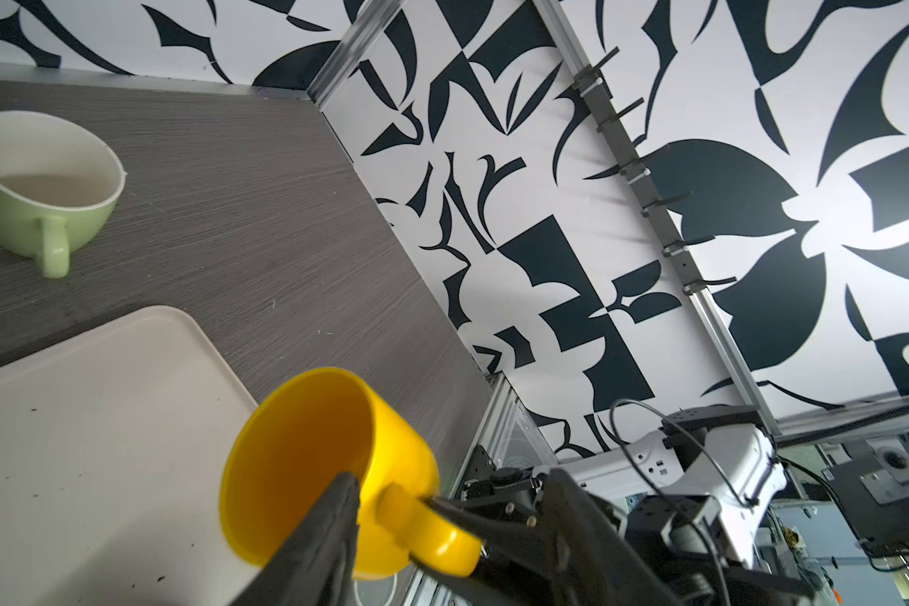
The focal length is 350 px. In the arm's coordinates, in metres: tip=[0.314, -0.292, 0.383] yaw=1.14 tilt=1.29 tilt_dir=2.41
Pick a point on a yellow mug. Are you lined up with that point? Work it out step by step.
Yellow mug: at (277, 458)
Where the gripper would land if lowered vertically: (259, 539)
Error right in the image ≈ 0.002 m
Error up in the image ≈ 0.034 m
Image right, in the arm's axes = (cos(yaw), sin(yaw)) = (cos(1.14), sin(1.14)) = (0.418, 0.909)
Image up, in the arm's axes = (-sin(yaw), cos(yaw)) = (-0.909, 0.418)
Move = error right × image right + error up × image up = 0.002 × (0.418, 0.909) + 0.034 × (-0.909, 0.418) = (-0.030, 0.016) m
New position = tip + move = (0.314, -0.292) + (-0.030, 0.016) = (0.284, -0.276) m
Distance to move = √((-0.030)² + 0.016²) = 0.034 m
Lined up (within 0.02 m)? 0.034 ≥ 0.02, so no
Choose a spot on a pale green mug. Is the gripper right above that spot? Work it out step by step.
Pale green mug: at (46, 174)
Where the gripper would land if lowered vertically: (259, 539)
Error right in the image ≈ -0.189 m
Error up in the image ≈ 0.247 m
Image right, in the arm's axes = (cos(yaw), sin(yaw)) = (cos(1.14), sin(1.14)) = (0.418, 0.909)
Image up, in the arm's axes = (-sin(yaw), cos(yaw)) = (-0.909, 0.418)
Move = error right × image right + error up × image up = -0.189 × (0.418, 0.909) + 0.247 × (-0.909, 0.418) = (-0.304, -0.069) m
New position = tip + move = (0.314, -0.292) + (-0.304, -0.069) = (0.010, -0.361) m
Distance to move = √((-0.304)² + (-0.069)²) = 0.312 m
Lined up (within 0.02 m)? 0.312 ≥ 0.02, so no
